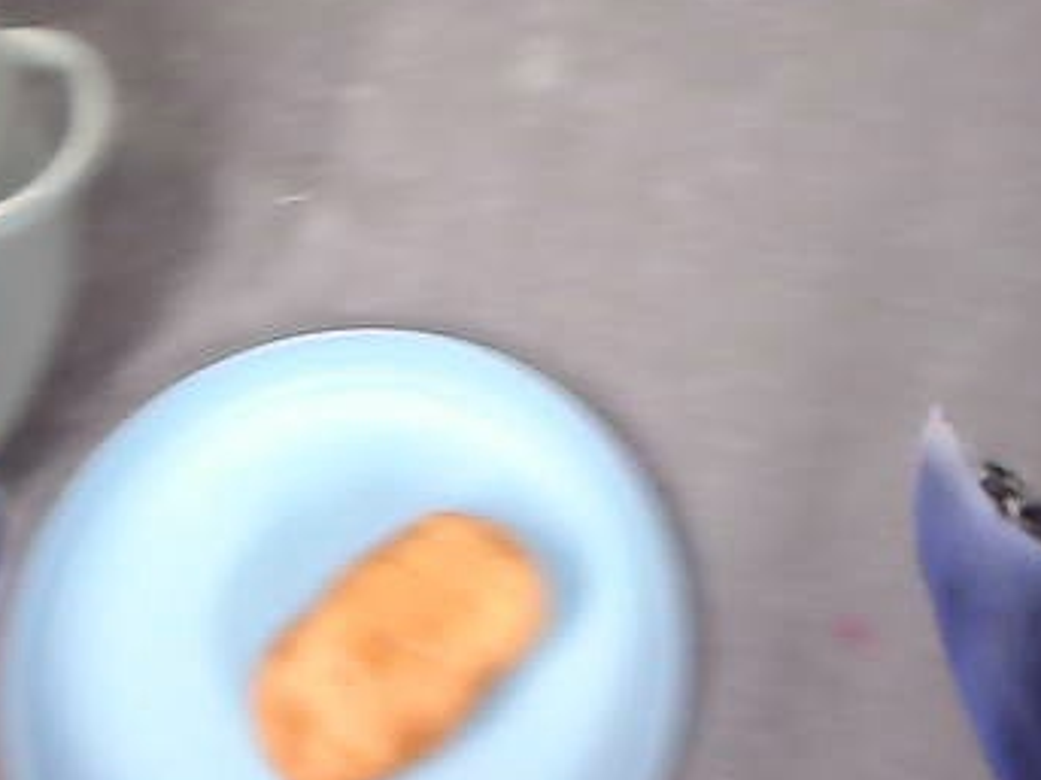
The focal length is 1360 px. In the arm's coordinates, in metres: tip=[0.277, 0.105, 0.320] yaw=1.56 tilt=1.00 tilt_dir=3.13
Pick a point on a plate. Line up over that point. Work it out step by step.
Plate: pixel (204, 593)
Spot straight below the gripper: below the picture
Error right in the picture: about -0.081 m
Error up in the picture: about 0.102 m
Picture right, in the arm's axes = (cos(yaw), sin(yaw)) = (cos(1.56), sin(1.56)) = (0.011, 1.000)
Picture up, in the arm's axes = (-sin(yaw), cos(yaw)) = (-1.000, 0.011)
Move = error right * picture right + error up * picture up = -0.081 * (0.011, 1.000) + 0.102 * (-1.000, 0.011) = (-0.103, -0.080) m
Goal = tip + move = (0.277, 0.105) + (-0.103, -0.080) = (0.174, 0.025) m
Length of the move = sqrt((-0.103)^2 + (-0.080)^2) = 0.130 m
Lined up to begin with (within 0.02 m)? 0.130 >= 0.02, so no
